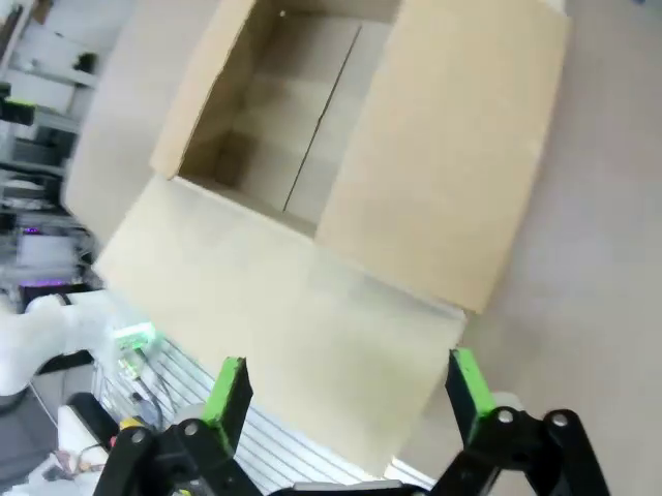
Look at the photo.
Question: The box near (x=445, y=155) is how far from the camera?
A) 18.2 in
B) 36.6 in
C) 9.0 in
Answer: C

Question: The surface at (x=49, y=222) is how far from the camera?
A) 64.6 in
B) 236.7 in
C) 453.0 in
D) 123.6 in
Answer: A

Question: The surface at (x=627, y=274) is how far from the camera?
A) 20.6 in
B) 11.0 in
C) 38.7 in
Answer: B

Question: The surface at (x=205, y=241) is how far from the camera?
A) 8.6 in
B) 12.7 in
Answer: B

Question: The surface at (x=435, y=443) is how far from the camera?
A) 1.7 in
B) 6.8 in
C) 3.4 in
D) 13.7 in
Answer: D

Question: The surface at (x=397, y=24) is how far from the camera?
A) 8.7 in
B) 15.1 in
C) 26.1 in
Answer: A

